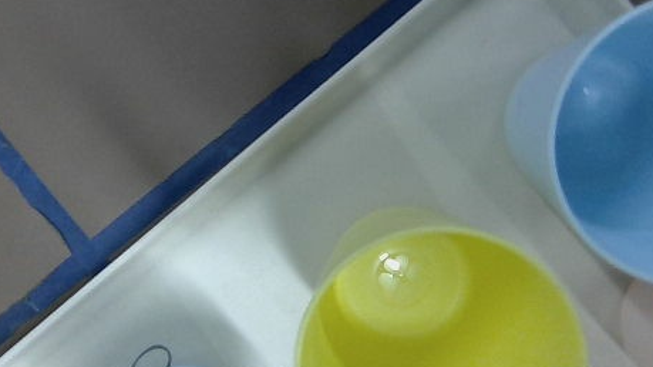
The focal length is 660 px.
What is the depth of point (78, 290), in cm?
24.7
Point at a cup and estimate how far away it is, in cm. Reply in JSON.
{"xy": [443, 354], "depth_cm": 22.5}
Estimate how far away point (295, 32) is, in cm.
24.0
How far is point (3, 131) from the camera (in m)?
0.247
